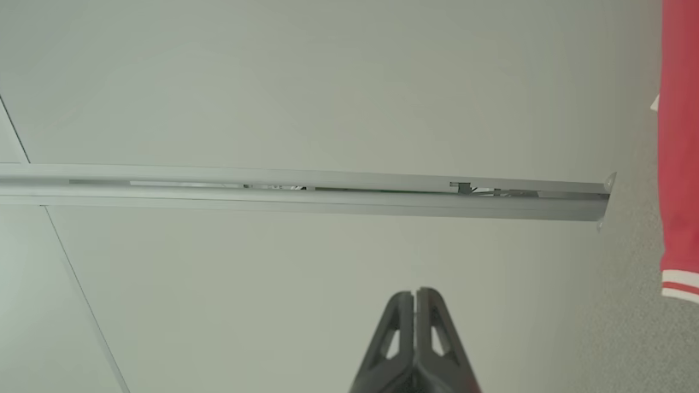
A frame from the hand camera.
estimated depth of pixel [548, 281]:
0.721 meters
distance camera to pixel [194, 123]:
0.765 meters
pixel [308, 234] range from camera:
0.798 meters
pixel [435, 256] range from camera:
0.755 meters
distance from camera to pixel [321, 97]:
0.701 meters
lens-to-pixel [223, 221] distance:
0.829 meters
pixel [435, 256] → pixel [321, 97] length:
0.330 meters
